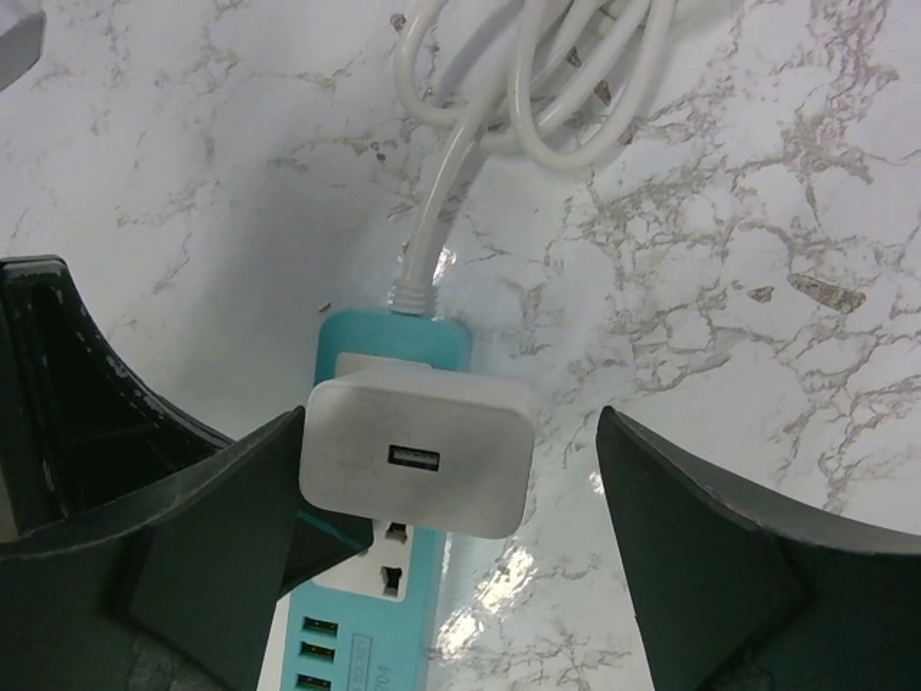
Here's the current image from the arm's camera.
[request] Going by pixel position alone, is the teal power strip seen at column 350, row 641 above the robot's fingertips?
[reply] No.
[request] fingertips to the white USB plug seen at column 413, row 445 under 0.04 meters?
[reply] yes
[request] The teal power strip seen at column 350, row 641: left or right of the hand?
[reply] The answer is left.
